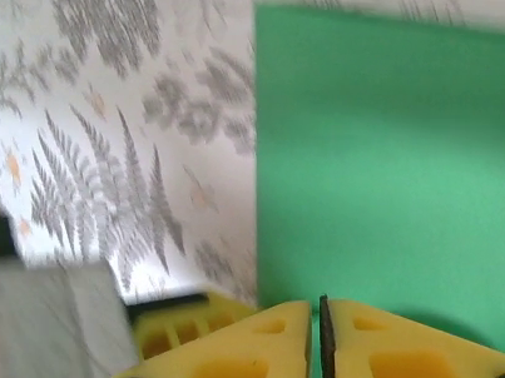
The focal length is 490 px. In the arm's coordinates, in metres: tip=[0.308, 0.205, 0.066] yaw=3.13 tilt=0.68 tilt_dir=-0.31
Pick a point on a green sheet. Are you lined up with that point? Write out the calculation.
Green sheet: at (425, 150)
Going straight down, the gripper lands at: (439, 221)
Gap right in the picture: about -0.005 m
Gap up in the picture: about 0.020 m
Picture right, in the arm's axes = (cos(yaw), sin(yaw)) = (cos(3.13), sin(3.13)) = (-1.000, 0.012)
Picture up, in the arm's axes = (-sin(yaw), cos(yaw)) = (-0.012, -1.000)
Move = gap right * picture right + gap up * picture up = -0.005 * (-1.000, 0.012) + 0.020 * (-0.012, -1.000) = (0.005, -0.020) m
Goal = tip + move = (0.308, 0.205) + (0.005, -0.020) = (0.313, 0.185) m
Distance to move = sqrt(0.005^2 + (-0.020)^2) = 0.021 m
Lined up (within 0.02 m)? 0.021 >= 0.02, so no
